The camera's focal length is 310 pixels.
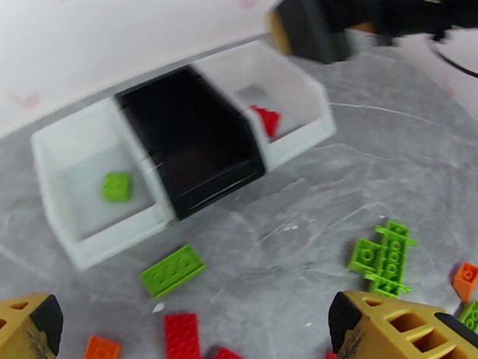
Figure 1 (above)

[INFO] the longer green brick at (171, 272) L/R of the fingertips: left
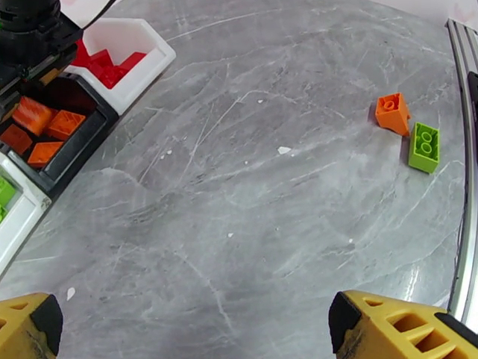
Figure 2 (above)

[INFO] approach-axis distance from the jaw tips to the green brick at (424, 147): 174 mm
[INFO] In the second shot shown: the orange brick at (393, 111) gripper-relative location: right 207 mm, up 3 mm, forward 212 mm
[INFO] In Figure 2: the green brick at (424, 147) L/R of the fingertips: right
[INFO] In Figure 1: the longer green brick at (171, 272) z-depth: 315 mm
